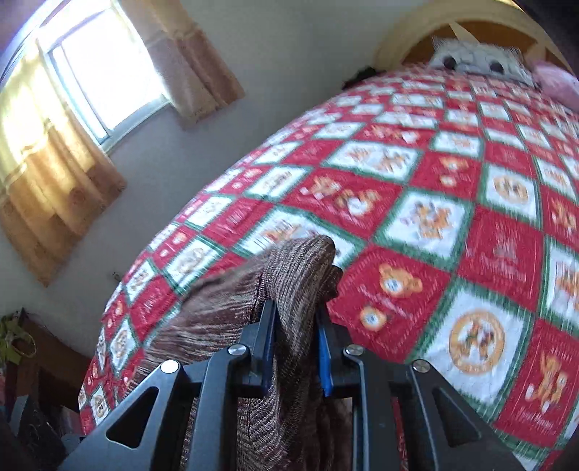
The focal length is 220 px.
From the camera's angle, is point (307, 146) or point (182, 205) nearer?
point (307, 146)

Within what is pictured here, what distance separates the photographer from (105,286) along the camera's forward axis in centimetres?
95.7

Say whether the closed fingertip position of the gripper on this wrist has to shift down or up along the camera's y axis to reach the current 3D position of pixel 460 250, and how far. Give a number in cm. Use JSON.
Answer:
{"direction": "up", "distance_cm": 3.5}

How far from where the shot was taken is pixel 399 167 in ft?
0.865

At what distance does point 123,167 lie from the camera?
859mm

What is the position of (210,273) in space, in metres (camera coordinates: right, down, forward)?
(-0.103, 0.030, 0.268)

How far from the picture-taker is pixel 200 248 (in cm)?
31.5

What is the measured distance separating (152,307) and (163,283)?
4.2cm

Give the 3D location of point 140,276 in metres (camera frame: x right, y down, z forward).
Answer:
(-0.281, 0.051, 0.344)

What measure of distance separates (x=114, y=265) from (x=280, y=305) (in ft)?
4.352

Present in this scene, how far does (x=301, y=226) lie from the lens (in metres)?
0.262

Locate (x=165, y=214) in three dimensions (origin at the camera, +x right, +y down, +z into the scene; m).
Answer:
(-0.710, -0.199, 1.098)

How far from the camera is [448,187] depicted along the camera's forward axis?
0.205m

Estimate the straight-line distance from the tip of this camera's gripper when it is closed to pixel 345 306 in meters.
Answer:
0.066

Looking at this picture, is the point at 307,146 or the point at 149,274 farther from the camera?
the point at 307,146

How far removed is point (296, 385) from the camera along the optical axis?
0.087m

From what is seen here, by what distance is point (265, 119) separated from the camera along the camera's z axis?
1.252m

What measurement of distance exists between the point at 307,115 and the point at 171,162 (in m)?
0.817

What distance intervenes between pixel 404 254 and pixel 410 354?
0.091m

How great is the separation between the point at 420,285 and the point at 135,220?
127.9 centimetres

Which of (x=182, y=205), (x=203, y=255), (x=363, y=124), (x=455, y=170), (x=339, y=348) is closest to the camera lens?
(x=339, y=348)

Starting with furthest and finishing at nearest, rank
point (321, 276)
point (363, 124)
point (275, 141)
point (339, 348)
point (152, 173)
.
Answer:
point (152, 173), point (275, 141), point (363, 124), point (321, 276), point (339, 348)

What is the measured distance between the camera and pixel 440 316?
13.6cm

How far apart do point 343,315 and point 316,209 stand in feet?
0.470

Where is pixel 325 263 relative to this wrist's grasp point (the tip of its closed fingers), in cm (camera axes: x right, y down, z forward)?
(1.6, -2.9, -1.7)

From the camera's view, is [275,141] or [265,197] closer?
[265,197]

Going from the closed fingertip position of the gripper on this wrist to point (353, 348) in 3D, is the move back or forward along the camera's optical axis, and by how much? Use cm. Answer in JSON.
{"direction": "back", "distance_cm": 5.6}
